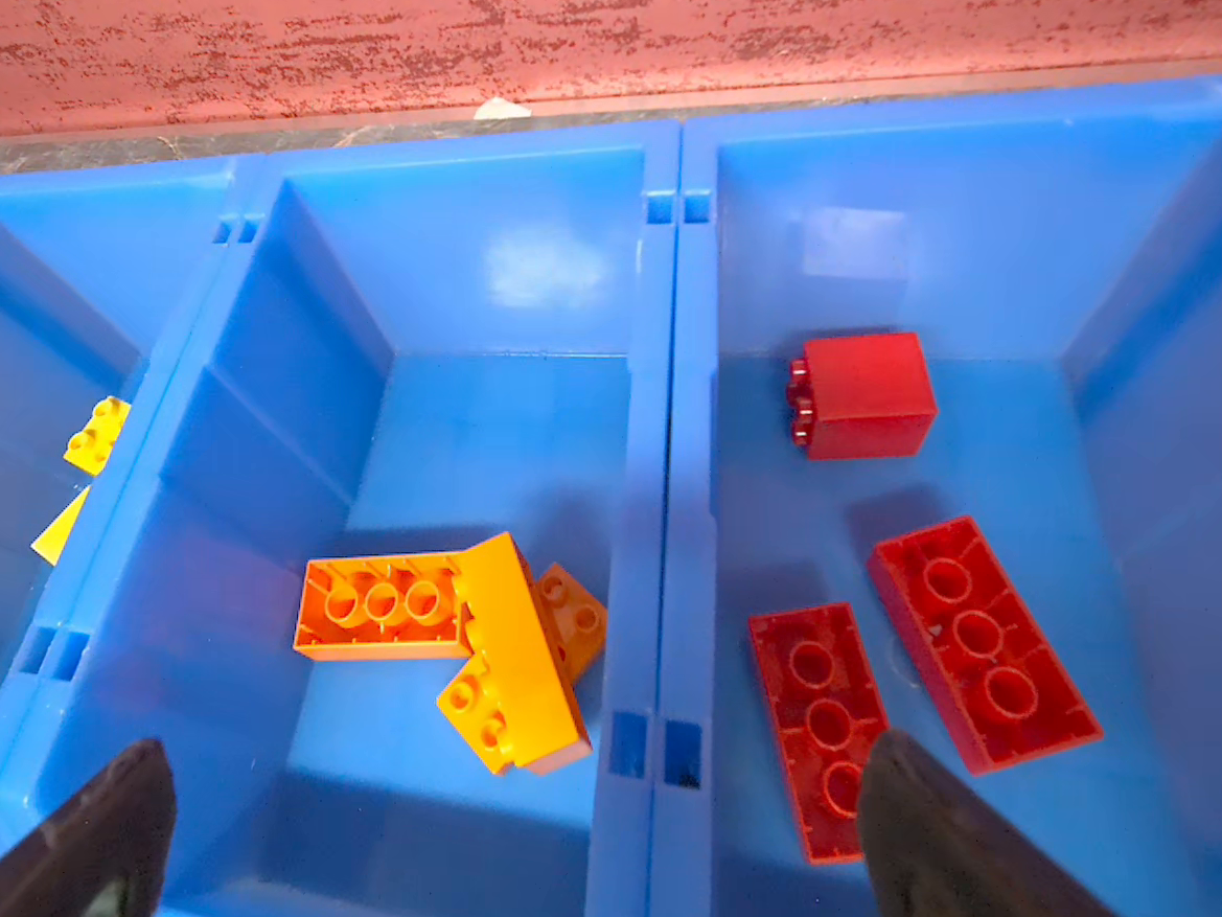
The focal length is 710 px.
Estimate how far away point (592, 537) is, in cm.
27.6
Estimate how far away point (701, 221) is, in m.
0.209
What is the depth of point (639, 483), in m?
0.167
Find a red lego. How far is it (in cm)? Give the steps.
Location: (1010, 701)
Edges: (921, 676), (1032, 619)
Size in the image = √((1032 − 921)² + (676 − 619)²) = 125 px
Real size ≈ 3.6 cm
Depth = focal length × real size / size in the image = 710 × 3.6 / 125 = 20.4 cm
